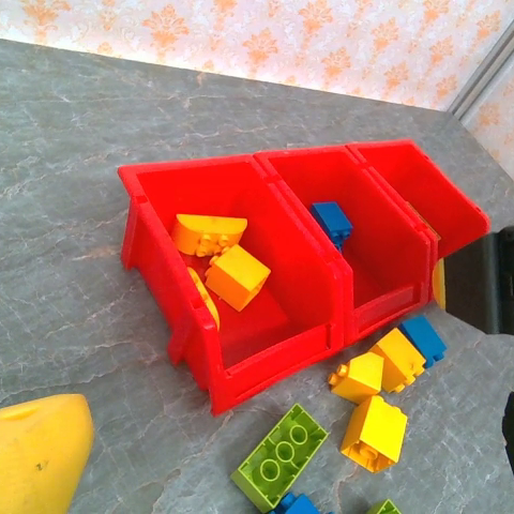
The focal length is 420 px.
Q1. Distance, please: fingertips to the blue lego near [417, 329]. Use inches. Roughly is fine. Write numbers in words.
A1. Twelve inches

Q2. Distance between end-effector fingertips and the green brick near [271, 468], in inches? Roughly is fine. Write numbers in words.
A2. Eight inches

